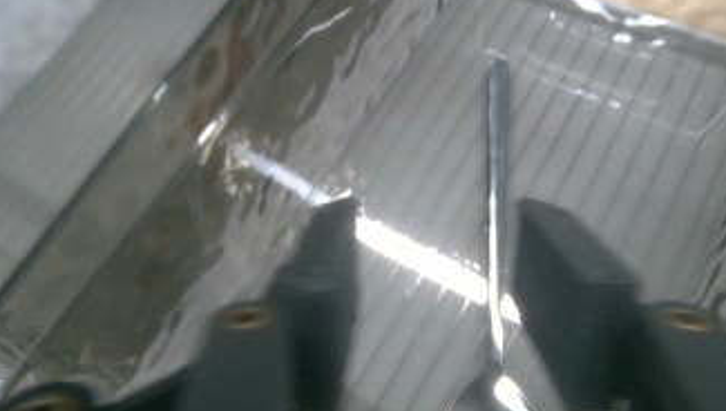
What's nearer the camera in this picture, the spot at (x=182, y=226) or the silver spoon at (x=494, y=271)?
The spot at (x=182, y=226)
Quick one: how much further out is the spot at (x=23, y=228) than the spot at (x=184, y=112)? Roughly is fine.
8 cm
Can you estimate how far the spot at (x=43, y=226) is from the silver spoon at (x=494, y=271)? Roughly is fine.
20 cm
Do you think the spot at (x=59, y=253) or the spot at (x=43, y=226) is closer to the camera?
The spot at (x=59, y=253)
